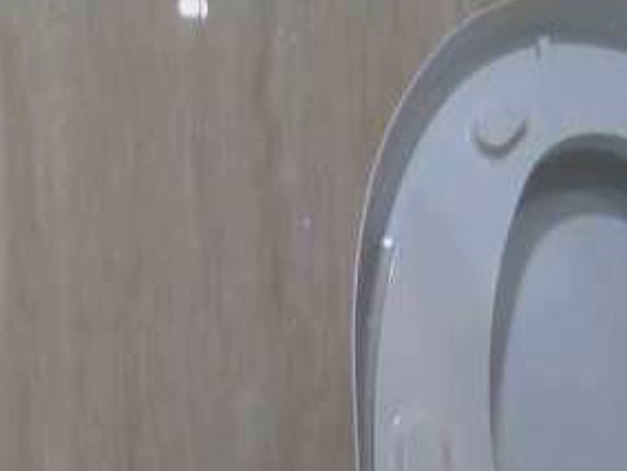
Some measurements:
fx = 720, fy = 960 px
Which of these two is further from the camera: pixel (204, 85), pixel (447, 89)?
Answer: That would be pixel (204, 85).
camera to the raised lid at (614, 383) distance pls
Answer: Estimated at 0.58 metres.
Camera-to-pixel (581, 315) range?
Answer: 0.59 metres or so.
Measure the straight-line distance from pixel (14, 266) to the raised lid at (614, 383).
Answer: About 0.62 metres.
